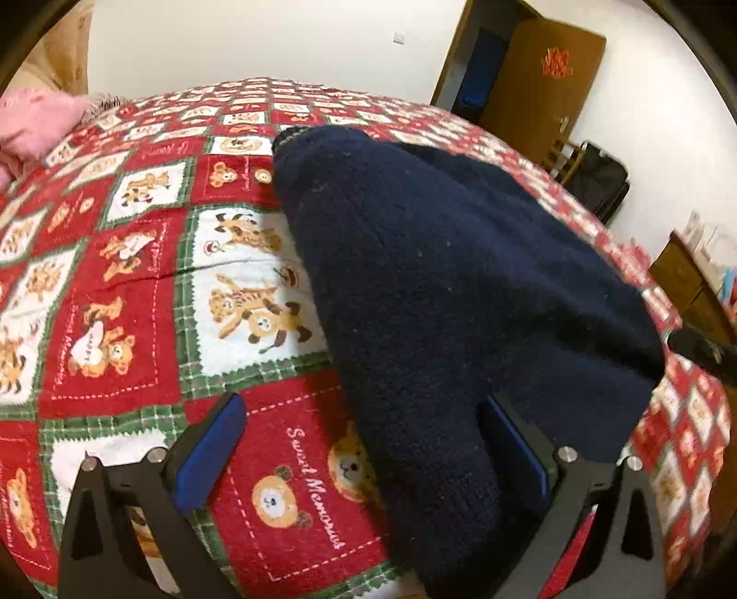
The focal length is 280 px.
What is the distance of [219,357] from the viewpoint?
11.9 cm

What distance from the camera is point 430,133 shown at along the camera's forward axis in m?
0.523

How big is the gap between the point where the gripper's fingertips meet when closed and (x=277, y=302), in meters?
0.065

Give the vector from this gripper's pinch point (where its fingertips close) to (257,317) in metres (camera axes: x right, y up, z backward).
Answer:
(-0.054, 0.033, -0.010)

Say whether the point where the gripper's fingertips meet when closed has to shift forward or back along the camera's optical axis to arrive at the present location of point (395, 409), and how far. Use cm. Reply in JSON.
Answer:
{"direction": "back", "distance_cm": 3.9}

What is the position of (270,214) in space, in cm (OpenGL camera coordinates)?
(-7.1, 7.9, -20.5)

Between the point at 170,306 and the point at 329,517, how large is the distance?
5.08 inches

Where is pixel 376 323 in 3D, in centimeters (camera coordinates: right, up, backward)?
(0.6, -0.3, -10.2)

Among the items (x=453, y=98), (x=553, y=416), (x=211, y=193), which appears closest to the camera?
(x=553, y=416)

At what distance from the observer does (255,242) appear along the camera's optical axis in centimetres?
17.7

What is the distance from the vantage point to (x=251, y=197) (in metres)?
0.212

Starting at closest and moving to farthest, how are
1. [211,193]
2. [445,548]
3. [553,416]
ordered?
[445,548] < [553,416] < [211,193]

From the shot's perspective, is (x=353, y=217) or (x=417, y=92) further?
(x=417, y=92)

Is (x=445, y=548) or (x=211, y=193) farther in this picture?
(x=211, y=193)

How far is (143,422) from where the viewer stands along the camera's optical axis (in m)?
0.087

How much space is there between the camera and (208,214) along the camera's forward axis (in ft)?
0.599

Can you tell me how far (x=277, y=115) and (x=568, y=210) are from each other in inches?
25.04

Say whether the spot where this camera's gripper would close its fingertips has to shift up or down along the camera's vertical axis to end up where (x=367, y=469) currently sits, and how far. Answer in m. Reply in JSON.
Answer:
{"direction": "down", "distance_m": 0.030}

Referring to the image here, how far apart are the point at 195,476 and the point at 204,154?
306 mm

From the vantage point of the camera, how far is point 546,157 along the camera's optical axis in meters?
1.690

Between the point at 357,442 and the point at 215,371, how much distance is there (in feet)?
0.232

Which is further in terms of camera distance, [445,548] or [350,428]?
[350,428]

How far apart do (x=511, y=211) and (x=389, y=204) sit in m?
0.120

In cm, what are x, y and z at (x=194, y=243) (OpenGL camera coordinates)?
(-11.0, 4.7, -15.9)

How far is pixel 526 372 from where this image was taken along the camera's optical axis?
0.109 metres

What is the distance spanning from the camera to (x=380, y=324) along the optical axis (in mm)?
102

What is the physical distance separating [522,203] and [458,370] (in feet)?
0.604
